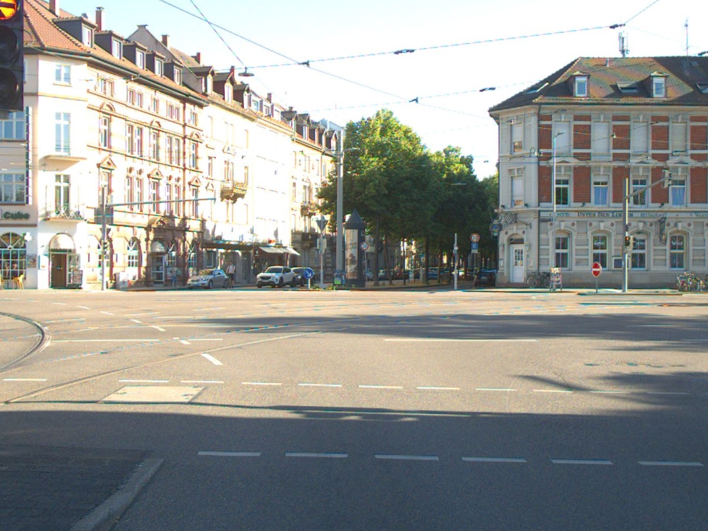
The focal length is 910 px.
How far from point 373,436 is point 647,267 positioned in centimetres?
5397

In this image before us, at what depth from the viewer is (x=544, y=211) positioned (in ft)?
190

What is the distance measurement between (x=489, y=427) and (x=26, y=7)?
16.8 ft

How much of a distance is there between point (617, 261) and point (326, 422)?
172 feet

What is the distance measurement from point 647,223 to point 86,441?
55089 mm

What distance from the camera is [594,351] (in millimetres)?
15105

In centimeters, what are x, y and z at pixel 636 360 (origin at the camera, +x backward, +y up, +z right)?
(-1419, -141, 440)

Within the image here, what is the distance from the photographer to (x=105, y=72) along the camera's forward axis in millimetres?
61041

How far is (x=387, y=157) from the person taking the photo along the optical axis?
70.8 m

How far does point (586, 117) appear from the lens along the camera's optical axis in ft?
190

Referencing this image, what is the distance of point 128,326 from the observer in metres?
19.0

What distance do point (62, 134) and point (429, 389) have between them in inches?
2042

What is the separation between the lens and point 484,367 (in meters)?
12.9

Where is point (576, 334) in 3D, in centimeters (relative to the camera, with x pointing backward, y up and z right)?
(-1843, -133, 452)

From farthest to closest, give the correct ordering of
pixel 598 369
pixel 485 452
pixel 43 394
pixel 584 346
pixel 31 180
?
1. pixel 31 180
2. pixel 584 346
3. pixel 598 369
4. pixel 43 394
5. pixel 485 452

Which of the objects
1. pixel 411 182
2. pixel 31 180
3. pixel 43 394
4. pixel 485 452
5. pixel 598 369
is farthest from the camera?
pixel 411 182

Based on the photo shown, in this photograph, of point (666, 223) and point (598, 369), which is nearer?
point (598, 369)

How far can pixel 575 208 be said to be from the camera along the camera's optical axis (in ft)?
190

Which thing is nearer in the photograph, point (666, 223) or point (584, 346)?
point (584, 346)

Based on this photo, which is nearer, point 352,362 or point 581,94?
point 352,362

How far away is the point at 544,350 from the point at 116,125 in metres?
52.5

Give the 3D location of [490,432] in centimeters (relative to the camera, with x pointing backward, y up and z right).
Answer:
(-811, -142, 122)

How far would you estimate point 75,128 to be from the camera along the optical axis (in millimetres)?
58163
